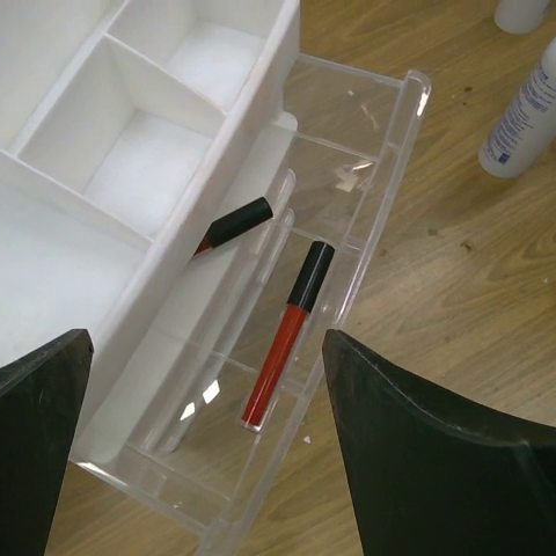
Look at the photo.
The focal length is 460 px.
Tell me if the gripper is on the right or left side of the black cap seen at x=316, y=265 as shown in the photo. Left
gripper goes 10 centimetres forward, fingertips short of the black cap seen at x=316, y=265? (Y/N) N
